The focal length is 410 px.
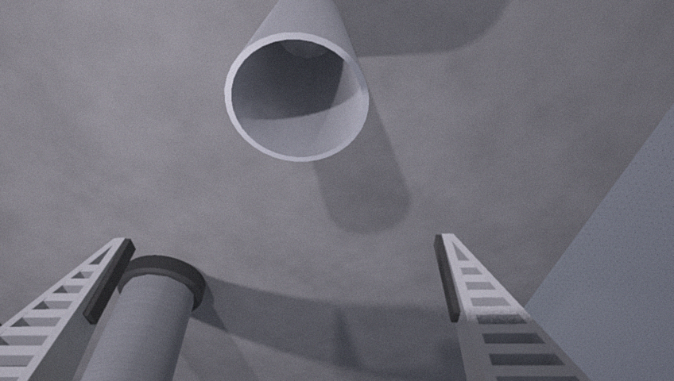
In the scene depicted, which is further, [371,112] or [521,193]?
[521,193]

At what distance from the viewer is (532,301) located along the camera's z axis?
1.764 m

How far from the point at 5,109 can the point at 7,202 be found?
109mm

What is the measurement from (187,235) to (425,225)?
0.241 m

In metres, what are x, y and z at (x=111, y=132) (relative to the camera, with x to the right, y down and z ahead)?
(-0.184, -0.047, 0.332)

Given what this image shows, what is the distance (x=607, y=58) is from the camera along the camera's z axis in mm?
297

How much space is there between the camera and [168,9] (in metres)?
0.270

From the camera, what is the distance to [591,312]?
1828 mm

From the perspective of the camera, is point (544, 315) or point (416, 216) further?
point (544, 315)

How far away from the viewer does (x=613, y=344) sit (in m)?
2.018

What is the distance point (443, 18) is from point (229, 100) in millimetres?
166

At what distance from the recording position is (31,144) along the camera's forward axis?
33.8 centimetres

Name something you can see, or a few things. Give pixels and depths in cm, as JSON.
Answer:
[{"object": "cup", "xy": [298, 84], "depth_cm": 26.5}]

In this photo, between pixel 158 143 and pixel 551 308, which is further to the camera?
pixel 551 308

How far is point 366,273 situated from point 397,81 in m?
0.232

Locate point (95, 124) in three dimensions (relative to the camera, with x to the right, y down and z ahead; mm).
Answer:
(-194, -53, 327)

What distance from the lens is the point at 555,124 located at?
33.3 centimetres

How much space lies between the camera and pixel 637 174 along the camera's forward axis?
1305 millimetres
